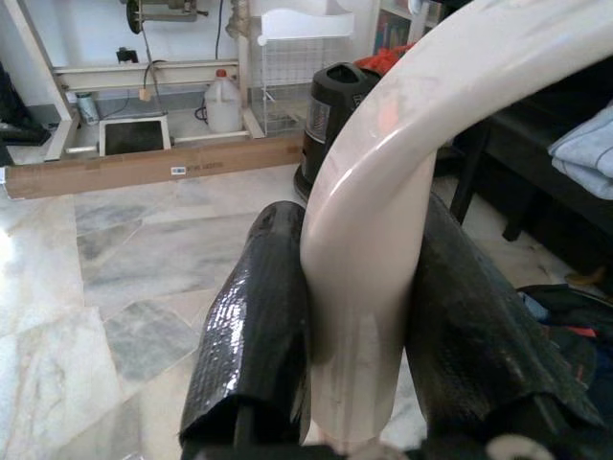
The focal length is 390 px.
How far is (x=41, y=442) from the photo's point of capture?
0.693 metres

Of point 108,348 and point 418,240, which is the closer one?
point 418,240

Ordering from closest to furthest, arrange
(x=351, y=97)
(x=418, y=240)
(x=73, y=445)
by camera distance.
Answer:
(x=418, y=240) → (x=73, y=445) → (x=351, y=97)

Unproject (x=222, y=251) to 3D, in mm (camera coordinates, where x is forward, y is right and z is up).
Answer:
(1077, -232, -81)

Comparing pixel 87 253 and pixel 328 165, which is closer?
pixel 328 165

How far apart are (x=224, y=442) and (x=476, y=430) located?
5.4 cm

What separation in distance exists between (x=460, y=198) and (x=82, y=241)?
3.362ft

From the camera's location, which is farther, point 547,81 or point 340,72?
point 340,72

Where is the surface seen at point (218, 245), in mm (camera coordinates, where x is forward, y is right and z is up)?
(1094, -246, -66)

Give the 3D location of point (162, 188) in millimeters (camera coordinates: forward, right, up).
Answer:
(1309, -486, 115)

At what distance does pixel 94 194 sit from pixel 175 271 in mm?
490

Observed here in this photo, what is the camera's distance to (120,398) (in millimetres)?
755

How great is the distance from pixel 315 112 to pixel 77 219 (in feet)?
2.573

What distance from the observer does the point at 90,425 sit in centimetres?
71.5

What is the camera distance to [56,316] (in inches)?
35.16

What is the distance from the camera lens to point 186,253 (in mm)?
1066

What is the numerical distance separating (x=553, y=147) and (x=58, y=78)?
1.612 m

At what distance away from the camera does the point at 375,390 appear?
0.278 feet

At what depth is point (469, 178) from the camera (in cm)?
91.4

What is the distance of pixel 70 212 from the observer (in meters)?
1.193

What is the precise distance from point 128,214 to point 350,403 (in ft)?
4.074

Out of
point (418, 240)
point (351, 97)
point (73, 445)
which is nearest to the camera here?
point (418, 240)

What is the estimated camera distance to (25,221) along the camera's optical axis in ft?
3.775
